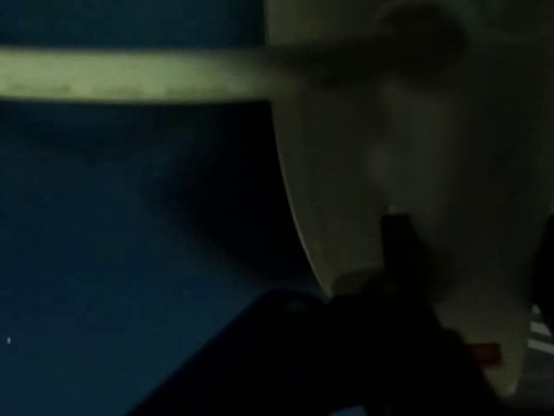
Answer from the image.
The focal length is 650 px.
**How far apart, point to point, are the spot at pixel (x=219, y=44) and the spot at pixel (x=507, y=120) (metres)?**
0.144 m

**What depth would a depth sensor at the camera report for the spot at pixel (x=188, y=228) (metres)?**
0.294 m

**Guess how far the spot at pixel (x=170, y=306) is from the lens. Use metres.**
0.314 m

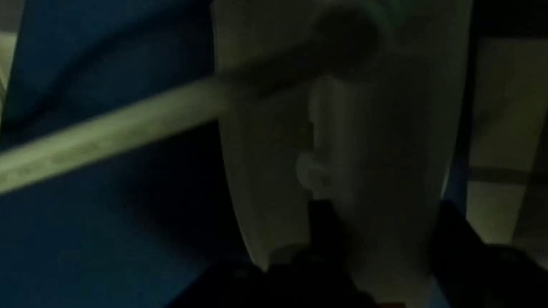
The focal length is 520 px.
**How far apart, point to point, are the spot at pixel (x=135, y=18) and the spot at pixel (x=394, y=172) (metres)?**
0.158 m

**What depth would a depth sensor at the camera report for the spot at pixel (x=135, y=18) (metres)?**
0.248 m

**Guess how far the spot at pixel (x=504, y=90) is from the lens. Use metres.**
0.273 m

